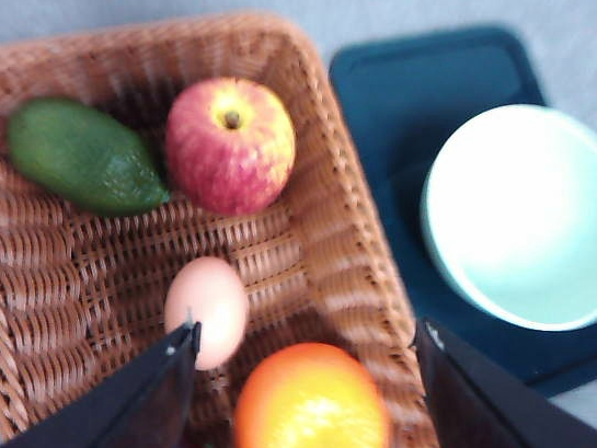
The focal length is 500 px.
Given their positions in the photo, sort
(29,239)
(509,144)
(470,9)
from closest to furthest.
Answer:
(29,239), (509,144), (470,9)

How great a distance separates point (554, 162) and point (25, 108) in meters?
0.32

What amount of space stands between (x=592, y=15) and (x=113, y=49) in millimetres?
390

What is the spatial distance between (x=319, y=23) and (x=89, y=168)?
205 mm

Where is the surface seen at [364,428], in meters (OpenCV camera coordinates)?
(0.032, 0.099, 0.242)

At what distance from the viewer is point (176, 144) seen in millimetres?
253

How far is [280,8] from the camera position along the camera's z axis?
36.5cm

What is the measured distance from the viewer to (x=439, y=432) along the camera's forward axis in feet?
0.36

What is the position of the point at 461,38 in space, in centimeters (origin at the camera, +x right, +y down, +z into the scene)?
(12.6, -14.3, 38.0)

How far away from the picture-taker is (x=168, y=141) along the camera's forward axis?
25.9cm

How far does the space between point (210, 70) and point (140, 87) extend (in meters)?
0.04

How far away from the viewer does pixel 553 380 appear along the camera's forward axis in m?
0.34

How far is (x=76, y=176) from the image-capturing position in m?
0.25

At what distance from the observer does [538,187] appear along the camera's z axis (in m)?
0.35

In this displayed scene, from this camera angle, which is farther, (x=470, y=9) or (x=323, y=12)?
(x=470, y=9)

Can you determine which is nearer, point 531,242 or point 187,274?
point 187,274

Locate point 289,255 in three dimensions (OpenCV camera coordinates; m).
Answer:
(-0.006, 0.020, 0.316)

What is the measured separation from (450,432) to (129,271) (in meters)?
0.23

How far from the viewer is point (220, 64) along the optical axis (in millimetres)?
301

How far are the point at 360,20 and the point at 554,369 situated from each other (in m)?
0.29

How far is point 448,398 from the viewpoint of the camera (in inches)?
4.10

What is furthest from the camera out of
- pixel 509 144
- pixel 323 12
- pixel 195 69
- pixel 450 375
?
pixel 323 12
